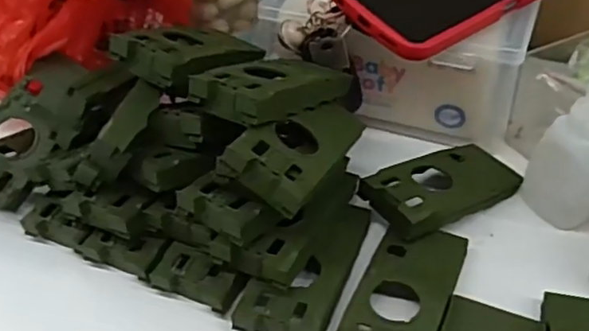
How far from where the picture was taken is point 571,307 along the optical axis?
1.051 feet

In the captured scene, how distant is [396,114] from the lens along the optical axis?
43.7cm

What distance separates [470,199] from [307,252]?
109mm

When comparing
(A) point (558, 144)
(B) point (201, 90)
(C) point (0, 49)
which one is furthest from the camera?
(C) point (0, 49)

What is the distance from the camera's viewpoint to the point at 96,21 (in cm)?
40.1

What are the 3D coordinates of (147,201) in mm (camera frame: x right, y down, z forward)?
(-84, 21, 344)

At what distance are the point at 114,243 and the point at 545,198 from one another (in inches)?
10.27

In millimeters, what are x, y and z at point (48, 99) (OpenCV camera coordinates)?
(-164, -44, 399)

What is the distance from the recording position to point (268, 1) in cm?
43.2

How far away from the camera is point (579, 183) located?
1.170ft

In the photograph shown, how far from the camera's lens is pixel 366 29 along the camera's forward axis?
1.222 ft

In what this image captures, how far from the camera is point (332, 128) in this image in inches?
13.59

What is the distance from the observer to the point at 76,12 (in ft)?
1.25

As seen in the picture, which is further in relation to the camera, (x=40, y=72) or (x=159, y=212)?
(x=40, y=72)

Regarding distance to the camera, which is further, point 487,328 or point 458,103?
point 458,103

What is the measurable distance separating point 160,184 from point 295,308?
9.8 centimetres

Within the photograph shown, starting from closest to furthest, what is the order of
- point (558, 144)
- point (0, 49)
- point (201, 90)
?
point (201, 90) → point (558, 144) → point (0, 49)

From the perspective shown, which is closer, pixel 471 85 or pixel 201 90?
pixel 201 90

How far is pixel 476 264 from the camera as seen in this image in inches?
14.03

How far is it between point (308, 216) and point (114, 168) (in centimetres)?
11.2

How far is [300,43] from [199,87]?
107 millimetres

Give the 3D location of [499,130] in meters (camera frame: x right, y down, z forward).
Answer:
(0.143, -0.025, 0.429)

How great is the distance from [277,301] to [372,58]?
0.615 feet
